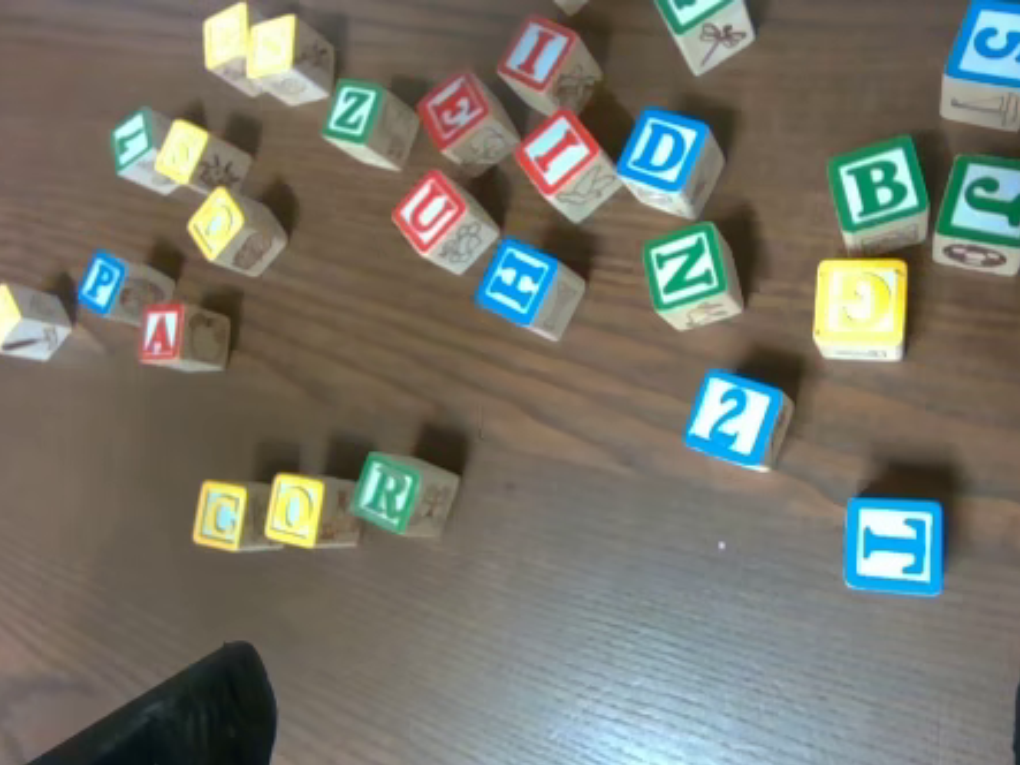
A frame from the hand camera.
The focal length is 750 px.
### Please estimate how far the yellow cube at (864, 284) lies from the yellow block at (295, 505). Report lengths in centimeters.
25.8 cm

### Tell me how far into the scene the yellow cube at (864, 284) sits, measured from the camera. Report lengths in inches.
10.2 in

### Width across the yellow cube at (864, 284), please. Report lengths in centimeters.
3.0 cm

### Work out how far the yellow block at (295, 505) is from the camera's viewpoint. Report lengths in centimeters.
33.5 cm

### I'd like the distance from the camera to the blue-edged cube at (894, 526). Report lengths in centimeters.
24.6 cm

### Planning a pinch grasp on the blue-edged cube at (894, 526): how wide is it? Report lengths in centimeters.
3.0 cm

